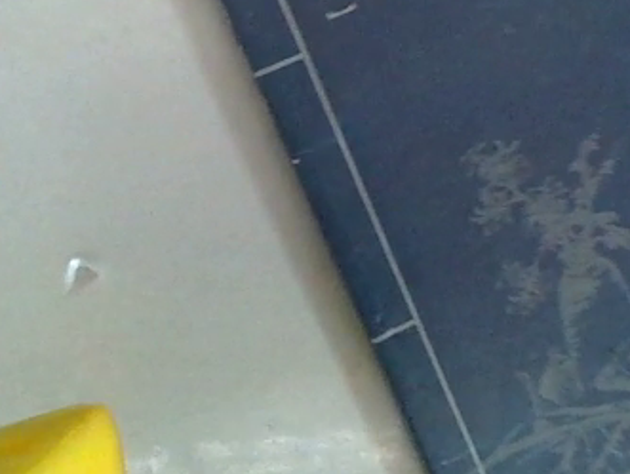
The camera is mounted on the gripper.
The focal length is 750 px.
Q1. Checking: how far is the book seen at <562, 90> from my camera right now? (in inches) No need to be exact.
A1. 5 in

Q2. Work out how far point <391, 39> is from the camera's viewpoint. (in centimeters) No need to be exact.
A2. 12 cm

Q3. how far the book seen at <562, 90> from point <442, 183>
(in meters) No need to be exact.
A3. 0.03 m

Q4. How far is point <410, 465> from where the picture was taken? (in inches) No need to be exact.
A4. 6 in

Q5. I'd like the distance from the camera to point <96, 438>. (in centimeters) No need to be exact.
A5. 9 cm

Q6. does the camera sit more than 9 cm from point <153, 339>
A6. yes

